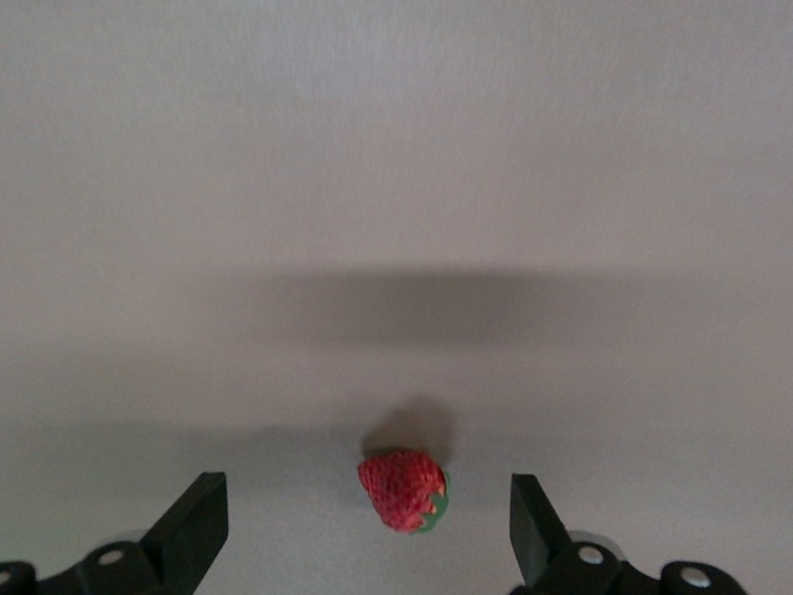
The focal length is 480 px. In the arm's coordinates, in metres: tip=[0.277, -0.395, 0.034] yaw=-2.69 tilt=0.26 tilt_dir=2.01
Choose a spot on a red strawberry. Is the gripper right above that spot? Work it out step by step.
Red strawberry: at (405, 484)
Going straight down, the gripper lands at: (375, 419)
Gap right in the image ≈ 0.012 m
Gap up in the image ≈ -0.016 m
Image right, in the arm's axes = (cos(yaw), sin(yaw)) = (cos(-2.69), sin(-2.69)) = (-0.900, -0.436)
Image up, in the arm's axes = (-sin(yaw), cos(yaw)) = (0.436, -0.900)
Move = gap right × image right + gap up × image up = 0.012 × (-0.900, -0.436) + (-0.016) × (0.436, -0.900) = (-0.018, 0.009) m
Target = tip + move = (0.277, -0.395) + (-0.018, 0.009) = (0.259, -0.386) m
Distance to move = √((-0.018)² + 0.009²) = 0.02012 m
Lined up (within 0.02 m)? 0.02012 ≥ 0.02, so no
